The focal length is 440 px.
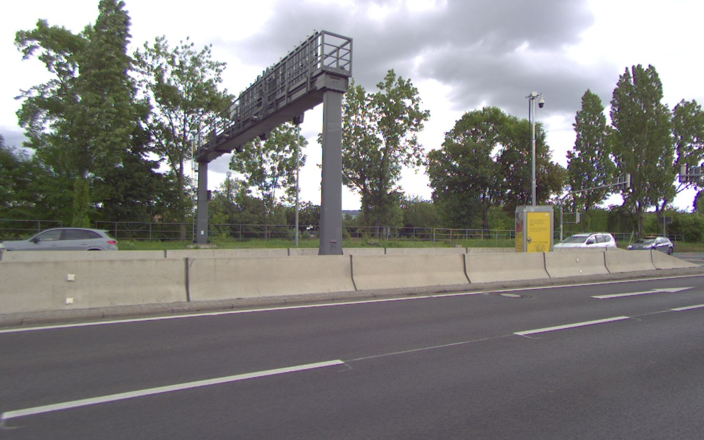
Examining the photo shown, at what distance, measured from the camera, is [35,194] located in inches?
1125

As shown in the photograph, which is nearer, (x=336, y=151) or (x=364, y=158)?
(x=336, y=151)

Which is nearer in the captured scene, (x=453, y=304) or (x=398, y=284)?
(x=453, y=304)

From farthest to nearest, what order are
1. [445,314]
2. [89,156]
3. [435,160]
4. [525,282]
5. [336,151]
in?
[435,160] → [89,156] → [336,151] → [525,282] → [445,314]

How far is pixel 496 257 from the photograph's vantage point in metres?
12.5

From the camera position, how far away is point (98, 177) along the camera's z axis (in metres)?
28.9

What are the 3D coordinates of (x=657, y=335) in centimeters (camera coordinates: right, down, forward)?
(441, 160, 656)

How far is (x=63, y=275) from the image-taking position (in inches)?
268

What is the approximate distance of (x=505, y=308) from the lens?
8192mm

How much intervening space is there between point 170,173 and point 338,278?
27940 millimetres

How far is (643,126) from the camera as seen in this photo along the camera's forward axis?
5337 cm

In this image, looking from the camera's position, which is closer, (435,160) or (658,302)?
(658,302)

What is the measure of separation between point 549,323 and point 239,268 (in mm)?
5458

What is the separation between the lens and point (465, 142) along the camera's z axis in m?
43.6

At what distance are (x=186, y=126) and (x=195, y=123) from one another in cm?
268

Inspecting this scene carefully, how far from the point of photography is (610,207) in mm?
67214

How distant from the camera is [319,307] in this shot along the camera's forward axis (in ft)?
26.0

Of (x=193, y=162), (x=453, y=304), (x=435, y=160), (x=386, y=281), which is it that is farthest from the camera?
(x=435, y=160)

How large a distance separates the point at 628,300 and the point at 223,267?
330 inches

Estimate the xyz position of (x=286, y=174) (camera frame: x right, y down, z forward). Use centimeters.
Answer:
(-568, -377, 3809)

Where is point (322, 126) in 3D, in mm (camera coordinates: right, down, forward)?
(-876, -2618, 12884)

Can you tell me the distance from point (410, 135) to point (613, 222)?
42.4 meters

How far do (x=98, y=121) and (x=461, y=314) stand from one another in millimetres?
22239
